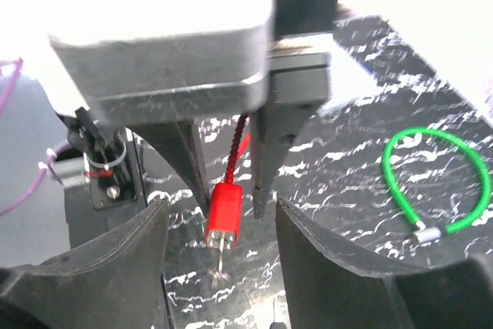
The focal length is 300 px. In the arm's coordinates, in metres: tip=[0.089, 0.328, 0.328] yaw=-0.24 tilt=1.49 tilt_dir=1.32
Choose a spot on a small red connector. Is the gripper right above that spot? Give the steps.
Small red connector: at (224, 218)
Where the gripper would land: (210, 311)
Gap right in the picture ≈ 0.008 m
Gap up in the picture ≈ 0.001 m
Picture right, in the arm's axes = (cos(yaw), sin(yaw)) = (cos(-0.24), sin(-0.24)) = (0.971, -0.238)
Picture up, in the arm's axes = (-sin(yaw), cos(yaw)) = (0.238, 0.971)
Move = gap right × picture right + gap up × picture up = 0.008 × (0.971, -0.238) + 0.001 × (0.238, 0.971) = (0.008, -0.001) m
Goal = tip + move = (0.089, 0.328) + (0.008, -0.001) = (0.097, 0.327) m
Length of the move = √(0.008² + (-0.001)²) = 0.008 m
Lined up (within 0.02 m)? 0.008 < 0.02, so yes
